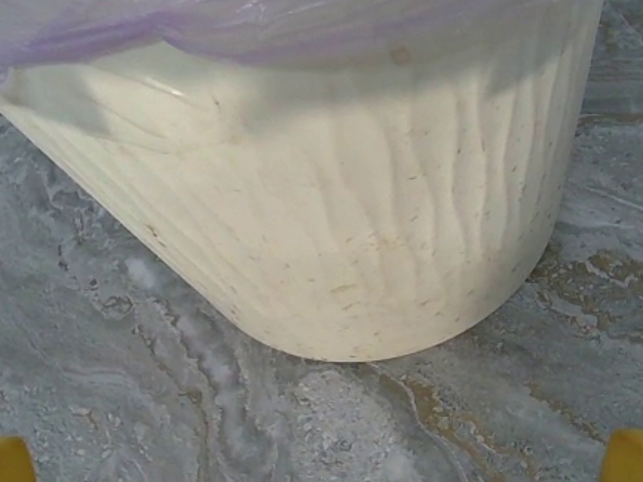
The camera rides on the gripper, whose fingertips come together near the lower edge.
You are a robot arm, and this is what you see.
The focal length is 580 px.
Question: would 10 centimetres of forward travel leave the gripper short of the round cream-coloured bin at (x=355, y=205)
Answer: Nope.

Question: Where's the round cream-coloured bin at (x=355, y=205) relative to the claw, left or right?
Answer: Right.

